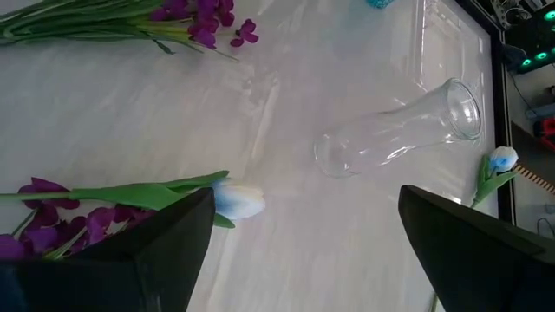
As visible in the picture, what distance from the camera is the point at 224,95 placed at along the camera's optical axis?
27.0 cm

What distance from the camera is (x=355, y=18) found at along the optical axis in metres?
0.401

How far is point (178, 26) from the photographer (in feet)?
0.794

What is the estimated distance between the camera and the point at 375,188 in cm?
33.9

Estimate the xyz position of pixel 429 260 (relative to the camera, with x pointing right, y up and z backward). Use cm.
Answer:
(4.8, -3.3, -8.8)

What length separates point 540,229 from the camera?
2.333 m

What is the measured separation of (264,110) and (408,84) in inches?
10.27

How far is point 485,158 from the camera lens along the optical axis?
0.470m

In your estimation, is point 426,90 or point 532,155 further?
point 532,155

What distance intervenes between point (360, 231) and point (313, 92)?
0.549 feet

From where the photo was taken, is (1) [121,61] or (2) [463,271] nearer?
(2) [463,271]

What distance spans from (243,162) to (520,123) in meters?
3.441

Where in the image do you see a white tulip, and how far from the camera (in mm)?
[236,201], 222 mm

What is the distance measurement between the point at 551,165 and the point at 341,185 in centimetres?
361.2

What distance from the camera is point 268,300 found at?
24.3cm

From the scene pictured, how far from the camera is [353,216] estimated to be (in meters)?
0.312

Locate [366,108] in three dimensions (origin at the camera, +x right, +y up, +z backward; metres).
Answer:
(0.117, 0.060, -0.366)

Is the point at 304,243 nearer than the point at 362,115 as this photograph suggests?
Yes
